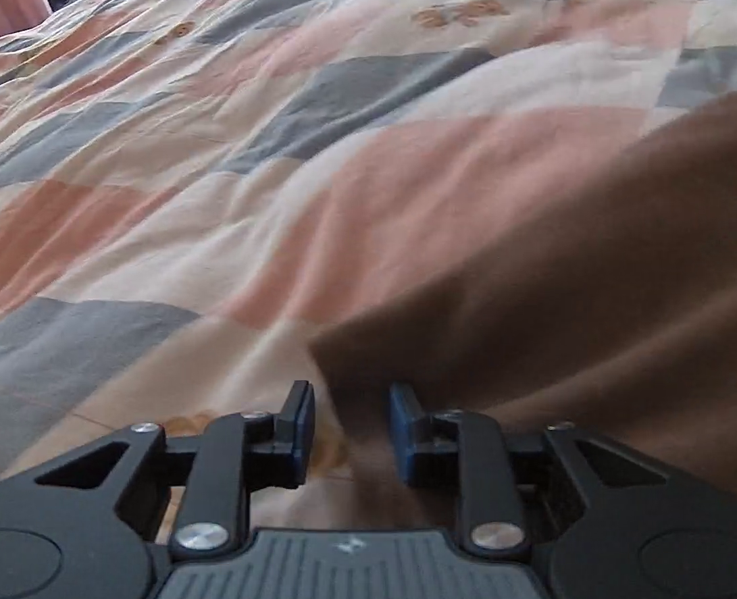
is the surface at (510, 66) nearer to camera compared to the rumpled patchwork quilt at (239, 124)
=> Yep.
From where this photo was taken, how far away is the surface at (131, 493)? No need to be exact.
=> Roughly 7 centimeters from the viewpoint.
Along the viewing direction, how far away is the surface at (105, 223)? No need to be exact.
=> The depth is 26 centimeters.
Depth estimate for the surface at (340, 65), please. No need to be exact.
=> Estimated at 32 centimeters.
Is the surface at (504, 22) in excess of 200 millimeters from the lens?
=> Yep.
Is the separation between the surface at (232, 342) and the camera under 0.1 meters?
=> Nope.
